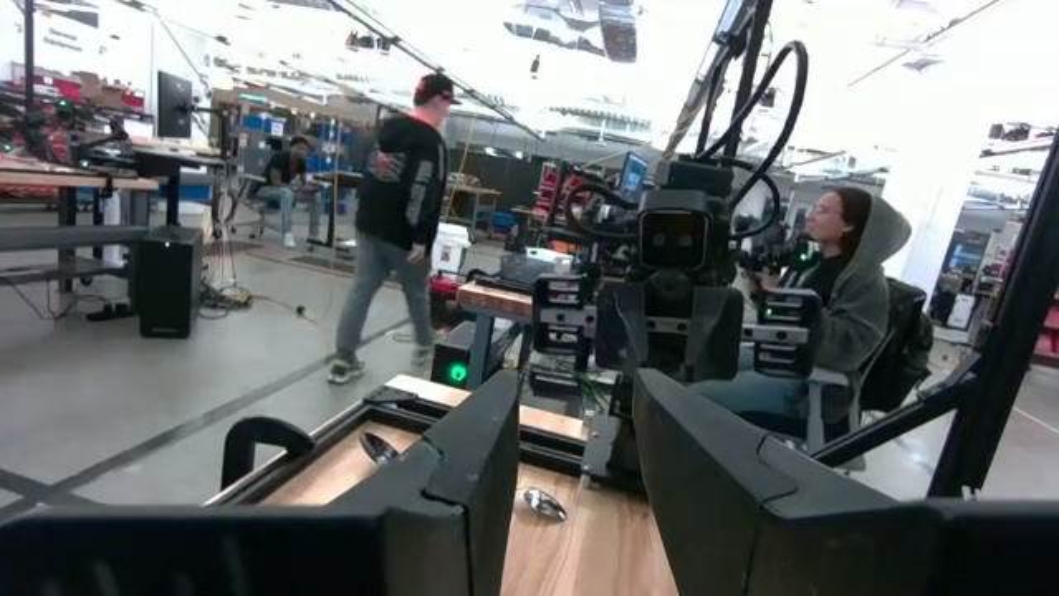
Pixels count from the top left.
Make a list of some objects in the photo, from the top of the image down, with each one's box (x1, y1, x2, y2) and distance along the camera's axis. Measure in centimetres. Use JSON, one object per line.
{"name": "computer monitor", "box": [156, 71, 194, 139], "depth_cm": 374.8}
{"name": "black computer tower", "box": [136, 227, 204, 338], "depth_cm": 307.6}
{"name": "black computer tower", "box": [430, 321, 521, 389], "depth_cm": 231.1}
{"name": "silver metal spoon", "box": [521, 488, 568, 522], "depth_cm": 61.3}

